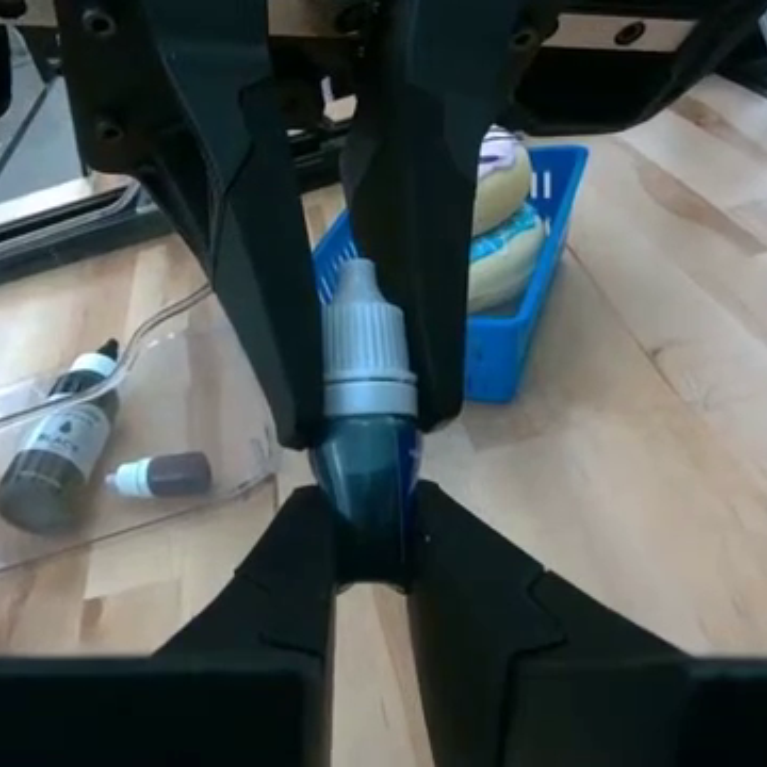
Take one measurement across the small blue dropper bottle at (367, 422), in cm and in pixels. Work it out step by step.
Actual span: about 1.2 cm
Edges: (328, 419), (417, 427)
Span in pixels = sqrt((417 - 328)^2 + (427 - 419)^2) = 89 px
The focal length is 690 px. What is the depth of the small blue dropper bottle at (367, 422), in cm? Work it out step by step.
Distance from the camera = focal length * actual span / span in pixels = 690 * 1.2 / 89 = 9.3 cm
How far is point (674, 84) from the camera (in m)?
0.154
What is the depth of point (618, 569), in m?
0.239
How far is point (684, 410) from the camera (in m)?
0.282
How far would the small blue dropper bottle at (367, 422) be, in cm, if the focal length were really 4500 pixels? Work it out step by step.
Distance from the camera = focal length * actual span / span in pixels = 4500 * 1.2 / 89 = 60.7 cm
